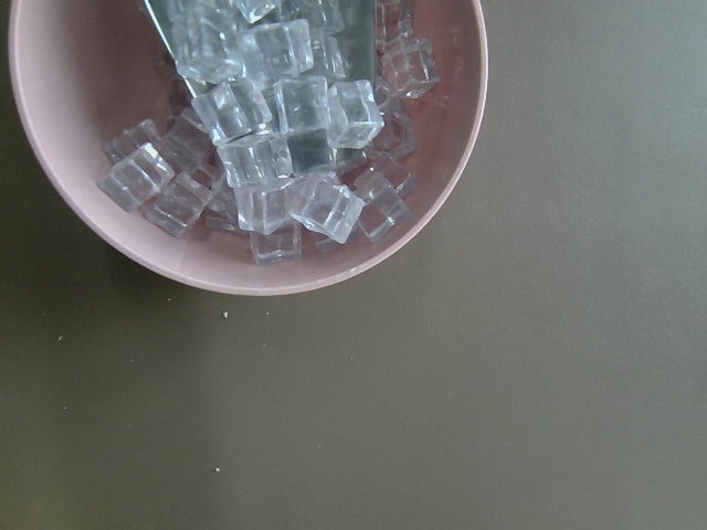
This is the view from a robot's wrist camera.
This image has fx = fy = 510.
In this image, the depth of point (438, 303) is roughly 335 mm.
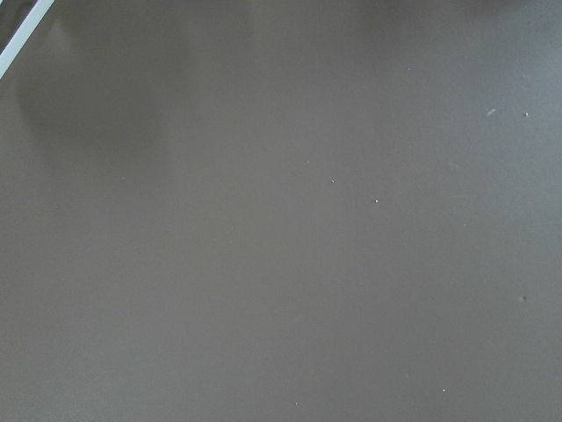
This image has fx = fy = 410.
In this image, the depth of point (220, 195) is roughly 344 mm.
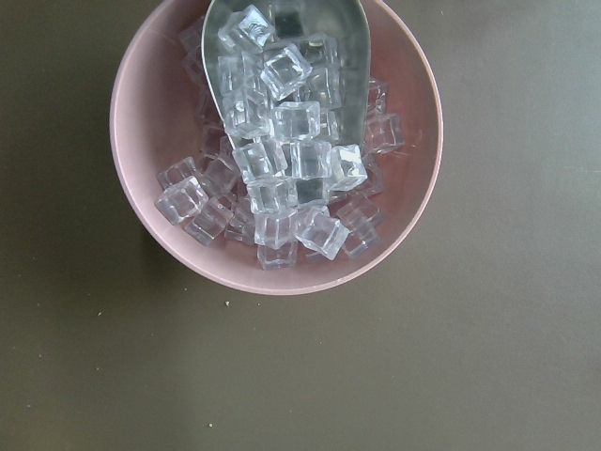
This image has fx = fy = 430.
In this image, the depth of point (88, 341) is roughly 339 mm.
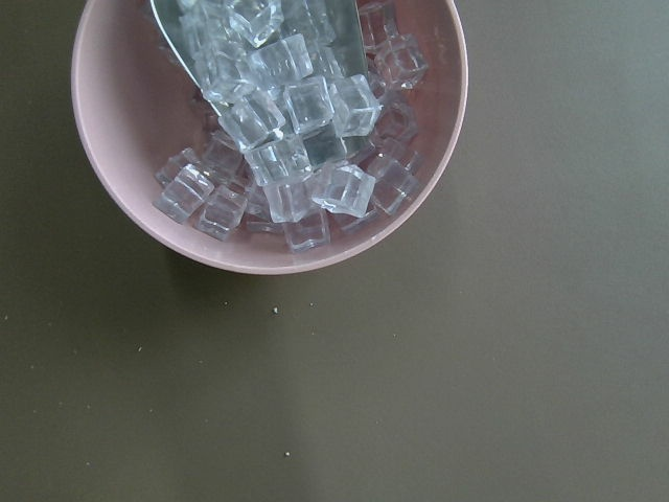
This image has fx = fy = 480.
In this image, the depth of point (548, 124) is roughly 338 mm.
